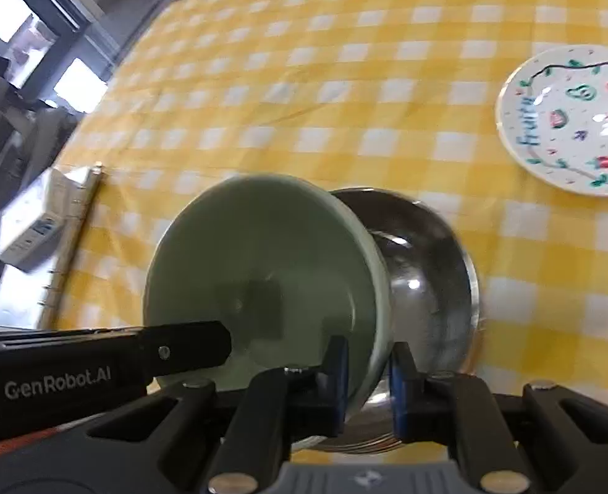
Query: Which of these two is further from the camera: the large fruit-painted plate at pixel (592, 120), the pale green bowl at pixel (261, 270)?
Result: The farther one is the large fruit-painted plate.
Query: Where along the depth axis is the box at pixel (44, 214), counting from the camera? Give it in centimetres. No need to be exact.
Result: The box at pixel (44, 214) sits about 48 centimeters away.
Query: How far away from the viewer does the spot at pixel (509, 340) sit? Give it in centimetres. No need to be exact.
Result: It's about 25 centimeters away.
